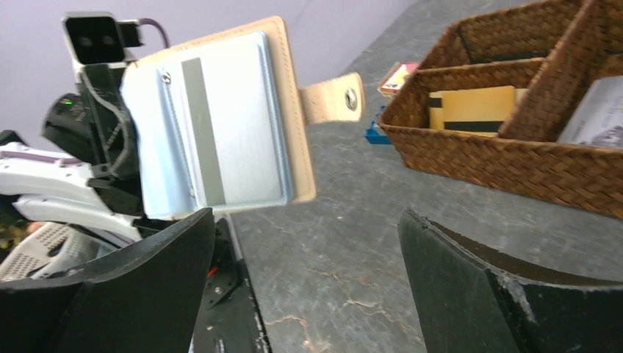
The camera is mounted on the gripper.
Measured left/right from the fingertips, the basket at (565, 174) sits 19cm to the right.
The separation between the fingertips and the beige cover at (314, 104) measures 6cm.
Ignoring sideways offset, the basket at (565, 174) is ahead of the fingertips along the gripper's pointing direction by 7cm.
